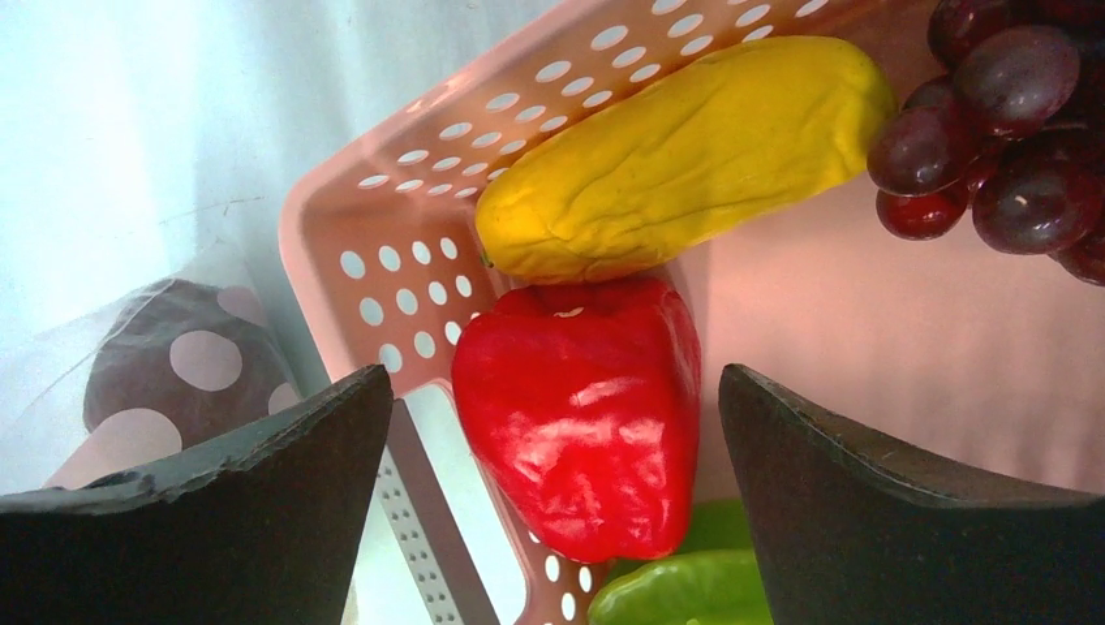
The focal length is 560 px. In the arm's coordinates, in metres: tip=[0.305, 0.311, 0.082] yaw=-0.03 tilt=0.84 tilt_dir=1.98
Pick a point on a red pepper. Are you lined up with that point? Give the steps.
Red pepper: pixel (577, 363)
Where the gripper would land if lowered straight down: (558, 377)
Offset right in the image ≈ 0.005 m
Offset up in the image ≈ 0.004 m
Image right, in the arm's axes = (cos(yaw), sin(yaw)) = (cos(-0.03), sin(-0.03)) = (1.000, -0.030)
Image up, in the arm's axes = (-sin(yaw), cos(yaw)) = (0.030, 1.000)
Move = offset right * image right + offset up * image up = 0.005 * (1.000, -0.030) + 0.004 * (0.030, 1.000) = (0.005, 0.004) m
New position = tip + move = (0.305, 0.311) + (0.005, 0.004) = (0.310, 0.315) m
Distance to move = sqrt(0.005^2 + 0.004^2) = 0.006 m
Lined up (within 0.02 m)? 0.006 < 0.02, so yes
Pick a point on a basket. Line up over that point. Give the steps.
Basket: pixel (884, 322)
Where the gripper would land if lowered straight down: (558, 377)
Offset right in the image ≈ 0.081 m
Offset up in the image ≈ 0.011 m
Image right, in the arm's axes = (cos(yaw), sin(yaw)) = (cos(-0.03), sin(-0.03)) = (1.000, -0.030)
Image up, in the arm's axes = (-sin(yaw), cos(yaw)) = (0.030, 1.000)
Move = offset right * image right + offset up * image up = 0.081 * (1.000, -0.030) + 0.011 * (0.030, 1.000) = (0.081, 0.009) m
New position = tip + move = (0.305, 0.311) + (0.081, 0.009) = (0.386, 0.320) m
Distance to move = sqrt(0.081^2 + 0.009^2) = 0.081 m
Lined up before moving (within 0.02 m)? 0.081 >= 0.02, so no
